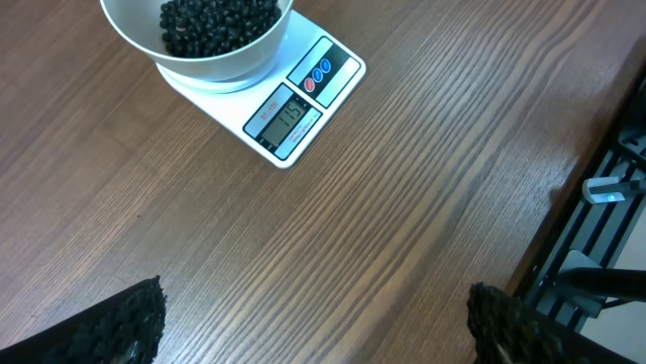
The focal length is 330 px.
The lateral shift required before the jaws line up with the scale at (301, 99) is 24 mm left.
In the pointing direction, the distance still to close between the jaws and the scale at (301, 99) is 275 mm.
